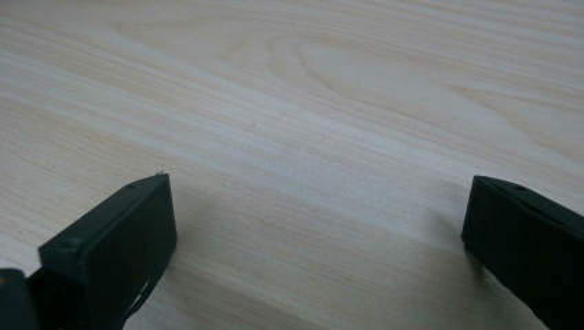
1. Is the gap between the camera and the point at (408, 158) smaller than 6 cm? Answer in JSON.
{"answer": false}
2. Is the point at (101, 61) or the point at (208, 180) the nearer one? Answer in JSON.
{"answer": "point at (208, 180)"}
3. Which is the far one, the point at (261, 259) or the point at (393, 69)? Answer in JSON.
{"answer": "point at (393, 69)"}
4. What depth does the camera see the point at (442, 76) at? Answer in centimetres. Answer in JSON.
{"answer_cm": 12.8}
5. In the actual world, the point at (261, 259) is how far from the point at (393, 69)? Answer in centimetres. Answer in JSON.
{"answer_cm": 9.7}
